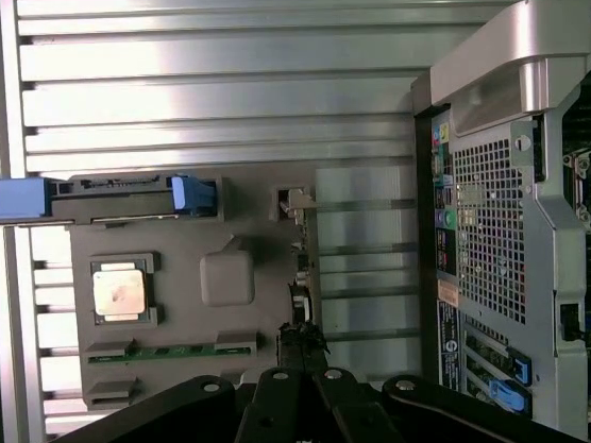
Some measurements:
Depth-wise, the surface at x=125, y=145 or the surface at x=168, y=214: which comes first?
[a] the surface at x=168, y=214
[b] the surface at x=125, y=145

[a]

How far is the surface at x=266, y=43 from where the picture was taken?
[a] 21.0 centimetres
[b] 64.8 centimetres
[c] 36.9 centimetres

[c]

What depth does the camera see the surface at x=461, y=319 at?
[a] 17.2 centimetres
[b] 25.4 centimetres
[c] 54.8 centimetres
[d] 37.3 centimetres

[d]

